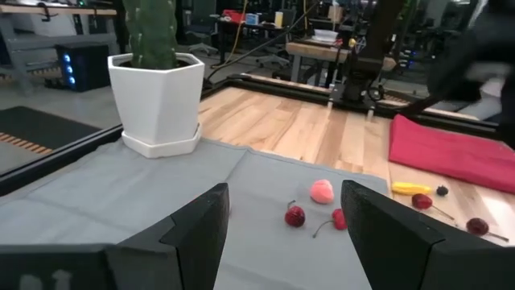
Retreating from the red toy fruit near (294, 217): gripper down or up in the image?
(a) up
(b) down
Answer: a
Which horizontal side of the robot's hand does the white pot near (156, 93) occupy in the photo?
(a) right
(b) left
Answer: b
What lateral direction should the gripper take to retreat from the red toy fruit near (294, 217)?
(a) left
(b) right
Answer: a
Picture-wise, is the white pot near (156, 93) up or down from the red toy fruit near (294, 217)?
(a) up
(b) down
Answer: a
